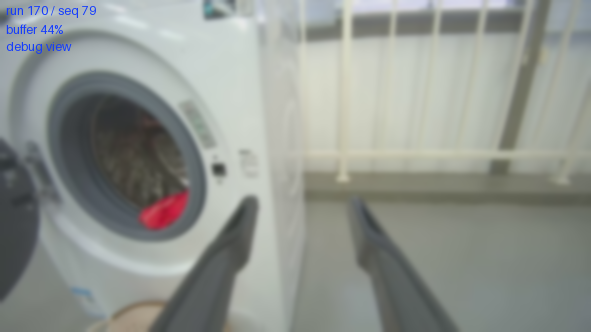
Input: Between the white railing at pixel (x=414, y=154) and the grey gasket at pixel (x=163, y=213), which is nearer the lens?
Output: grey gasket
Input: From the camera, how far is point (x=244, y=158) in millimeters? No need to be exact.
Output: 363
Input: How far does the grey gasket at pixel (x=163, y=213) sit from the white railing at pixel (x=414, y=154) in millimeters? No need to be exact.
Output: 1213
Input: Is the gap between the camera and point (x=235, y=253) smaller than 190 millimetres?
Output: yes
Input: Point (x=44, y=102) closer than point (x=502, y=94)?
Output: yes
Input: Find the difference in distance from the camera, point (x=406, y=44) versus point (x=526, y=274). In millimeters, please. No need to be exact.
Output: 383
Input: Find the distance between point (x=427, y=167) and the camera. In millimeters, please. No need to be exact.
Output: 1339
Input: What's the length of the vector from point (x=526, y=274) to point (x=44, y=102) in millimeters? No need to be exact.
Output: 1342
